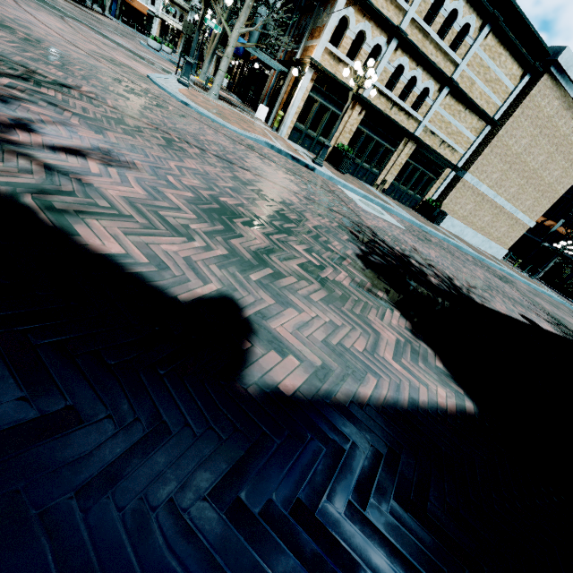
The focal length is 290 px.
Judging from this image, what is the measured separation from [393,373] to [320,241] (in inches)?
87.1

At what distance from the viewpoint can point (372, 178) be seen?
1734cm

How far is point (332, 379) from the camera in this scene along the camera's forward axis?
69.4 inches

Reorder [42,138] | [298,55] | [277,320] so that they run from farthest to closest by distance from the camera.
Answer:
[298,55]
[42,138]
[277,320]

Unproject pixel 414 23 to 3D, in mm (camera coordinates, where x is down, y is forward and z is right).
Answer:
(-11966, 13047, 5851)

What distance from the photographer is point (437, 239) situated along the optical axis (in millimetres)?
12391

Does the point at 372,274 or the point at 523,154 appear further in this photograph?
the point at 523,154

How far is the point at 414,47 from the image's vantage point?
44.2 feet

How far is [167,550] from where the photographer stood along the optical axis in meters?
0.83

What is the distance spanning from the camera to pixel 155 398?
3.77 ft

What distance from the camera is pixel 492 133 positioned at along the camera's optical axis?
17.5 meters

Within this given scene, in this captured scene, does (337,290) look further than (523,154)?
No

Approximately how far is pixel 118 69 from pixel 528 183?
2484 cm

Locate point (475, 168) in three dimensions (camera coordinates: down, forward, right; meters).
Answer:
(-7.55, 18.38, 12.14)

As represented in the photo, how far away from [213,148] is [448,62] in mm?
15607

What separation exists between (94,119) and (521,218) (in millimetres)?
27405

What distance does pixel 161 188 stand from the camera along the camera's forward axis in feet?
9.15

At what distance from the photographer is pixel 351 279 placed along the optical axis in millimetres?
3299

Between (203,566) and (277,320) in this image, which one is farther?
(277,320)

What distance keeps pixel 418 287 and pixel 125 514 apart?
4.47 m

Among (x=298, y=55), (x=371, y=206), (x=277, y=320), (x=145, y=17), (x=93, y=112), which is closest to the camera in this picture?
(x=277, y=320)

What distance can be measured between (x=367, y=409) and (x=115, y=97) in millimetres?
6104

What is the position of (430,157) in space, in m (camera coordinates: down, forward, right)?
(-7.78, 17.22, 8.64)
